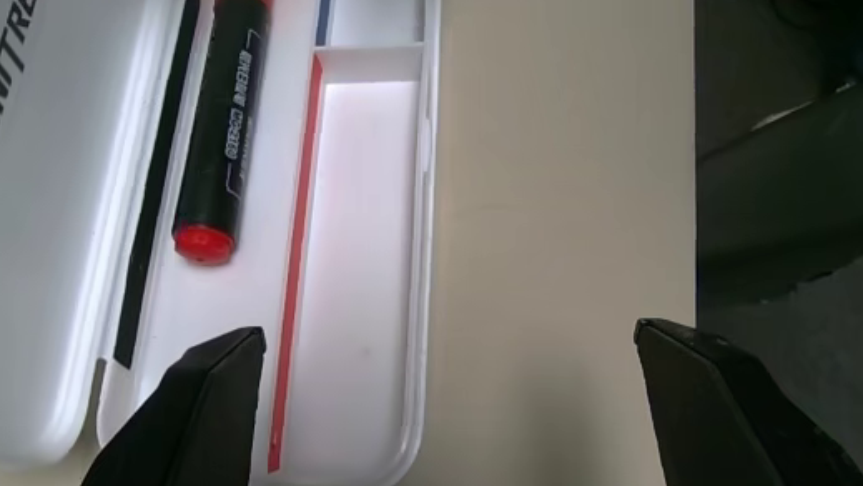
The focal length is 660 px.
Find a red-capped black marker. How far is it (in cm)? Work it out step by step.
Position in the image: (218, 160)
Endpoints: (200, 93), (256, 102)
Span in the image = √((256 - 200)² + (102 - 93)²) = 57 px
Real span ≈ 1.7 cm
Distance from the camera = focal length × real span / span in the image = 660 × 1.7 / 57 = 19.7 cm
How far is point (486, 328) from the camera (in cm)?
18.3
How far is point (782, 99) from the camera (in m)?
1.030
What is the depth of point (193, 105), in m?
0.211
